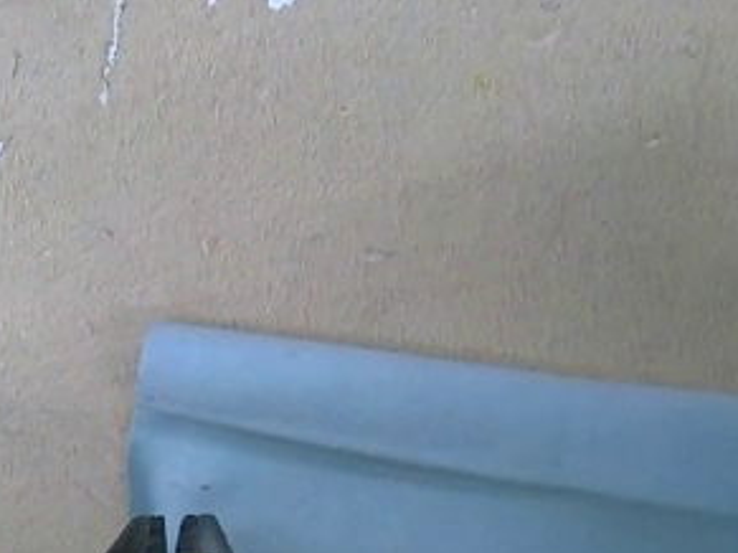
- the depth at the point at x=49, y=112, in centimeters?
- 16.0cm
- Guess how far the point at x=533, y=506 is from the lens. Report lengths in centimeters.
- 16.8cm
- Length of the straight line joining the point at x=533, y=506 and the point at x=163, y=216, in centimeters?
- 7.9cm
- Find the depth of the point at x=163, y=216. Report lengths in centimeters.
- 16.3cm
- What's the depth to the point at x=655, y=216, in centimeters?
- 17.6cm
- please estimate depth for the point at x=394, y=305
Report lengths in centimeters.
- 16.8cm
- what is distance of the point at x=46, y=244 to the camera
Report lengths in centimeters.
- 15.9cm
